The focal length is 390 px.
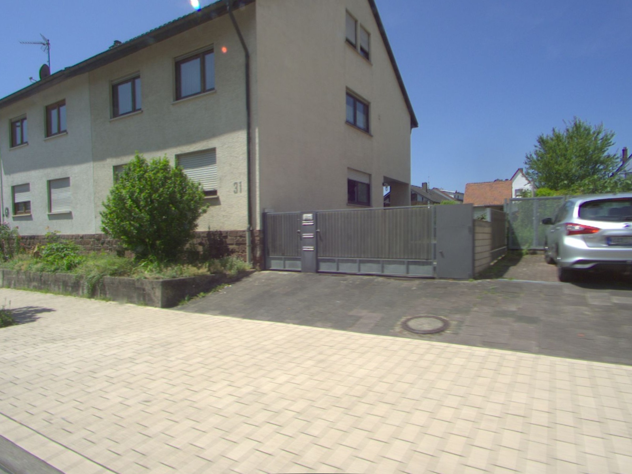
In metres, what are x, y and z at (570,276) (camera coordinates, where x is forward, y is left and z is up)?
(6.82, -4.49, -0.67)

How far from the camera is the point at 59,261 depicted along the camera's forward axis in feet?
34.5

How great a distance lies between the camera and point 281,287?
8.41m

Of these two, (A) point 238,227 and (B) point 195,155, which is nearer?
(A) point 238,227

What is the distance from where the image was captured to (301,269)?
9583 millimetres

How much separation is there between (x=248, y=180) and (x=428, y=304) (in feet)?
19.5

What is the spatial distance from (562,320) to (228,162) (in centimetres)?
851

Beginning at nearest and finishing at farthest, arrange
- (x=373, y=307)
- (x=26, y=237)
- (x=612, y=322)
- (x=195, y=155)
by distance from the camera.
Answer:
1. (x=612, y=322)
2. (x=373, y=307)
3. (x=195, y=155)
4. (x=26, y=237)

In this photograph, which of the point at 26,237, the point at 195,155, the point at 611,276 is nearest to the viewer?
the point at 611,276

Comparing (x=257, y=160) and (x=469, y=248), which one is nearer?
(x=469, y=248)

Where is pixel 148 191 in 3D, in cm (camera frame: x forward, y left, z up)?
(895, 386, 101)

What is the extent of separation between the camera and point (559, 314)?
5.53 m

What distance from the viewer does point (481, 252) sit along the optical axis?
26.0ft

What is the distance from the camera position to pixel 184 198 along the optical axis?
985 centimetres

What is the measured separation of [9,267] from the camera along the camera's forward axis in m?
11.9

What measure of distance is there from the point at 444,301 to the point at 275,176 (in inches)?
235

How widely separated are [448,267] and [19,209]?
19.3 m

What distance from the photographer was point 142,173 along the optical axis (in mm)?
9444

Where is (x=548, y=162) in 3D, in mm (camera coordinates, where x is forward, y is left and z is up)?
(25282, -15088, 4635)

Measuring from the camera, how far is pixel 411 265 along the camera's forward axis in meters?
8.10

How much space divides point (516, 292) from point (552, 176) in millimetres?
23098

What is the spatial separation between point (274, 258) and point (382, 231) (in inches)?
121

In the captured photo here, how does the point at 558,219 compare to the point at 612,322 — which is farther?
the point at 558,219
